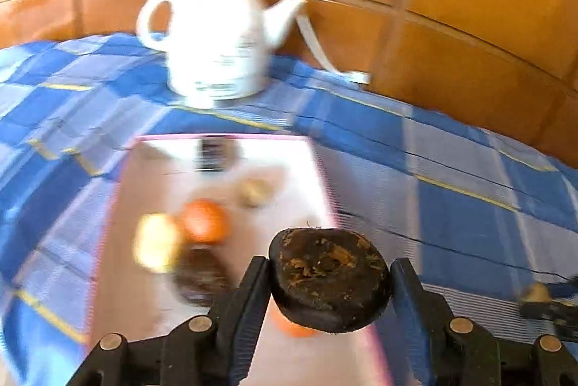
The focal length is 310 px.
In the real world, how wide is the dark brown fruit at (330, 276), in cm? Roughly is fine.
4 centimeters.
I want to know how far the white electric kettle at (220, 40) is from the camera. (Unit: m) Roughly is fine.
0.35 meters.
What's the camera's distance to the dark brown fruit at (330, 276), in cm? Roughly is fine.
11 centimeters.
